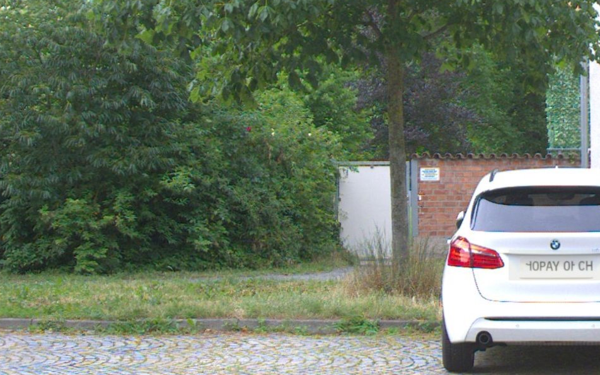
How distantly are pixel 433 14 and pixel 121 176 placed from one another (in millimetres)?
8185

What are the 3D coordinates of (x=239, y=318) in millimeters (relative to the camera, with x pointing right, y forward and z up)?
(-572, 20479, -1234)

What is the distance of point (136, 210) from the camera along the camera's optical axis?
1136 inches

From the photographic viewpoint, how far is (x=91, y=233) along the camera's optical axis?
29.0 meters

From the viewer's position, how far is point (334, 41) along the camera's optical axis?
70.8 ft

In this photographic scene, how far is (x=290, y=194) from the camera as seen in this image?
30407 mm

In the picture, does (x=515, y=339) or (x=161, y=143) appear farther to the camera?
(x=161, y=143)

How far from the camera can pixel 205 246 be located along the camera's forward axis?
1179 inches

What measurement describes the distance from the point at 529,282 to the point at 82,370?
11.9 feet

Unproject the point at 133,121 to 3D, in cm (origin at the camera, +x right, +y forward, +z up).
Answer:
(-222, 2900, 87)

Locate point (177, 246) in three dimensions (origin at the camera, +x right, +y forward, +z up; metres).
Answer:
(-1.70, 30.02, -0.81)

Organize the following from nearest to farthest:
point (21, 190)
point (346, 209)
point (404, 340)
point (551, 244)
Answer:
point (551, 244) → point (404, 340) → point (21, 190) → point (346, 209)

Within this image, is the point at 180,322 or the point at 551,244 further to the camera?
the point at 180,322

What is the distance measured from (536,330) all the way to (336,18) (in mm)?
5236

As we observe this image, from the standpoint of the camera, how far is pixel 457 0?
23.1 m

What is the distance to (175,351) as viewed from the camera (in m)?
18.4

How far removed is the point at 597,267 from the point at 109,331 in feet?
19.6

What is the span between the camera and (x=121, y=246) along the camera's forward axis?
29233mm

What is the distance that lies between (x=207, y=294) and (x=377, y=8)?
4178mm

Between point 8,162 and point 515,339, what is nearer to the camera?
point 515,339

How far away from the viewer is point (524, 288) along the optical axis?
52.7 feet

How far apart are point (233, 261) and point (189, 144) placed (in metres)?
1.81

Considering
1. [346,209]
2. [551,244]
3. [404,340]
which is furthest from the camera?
[346,209]
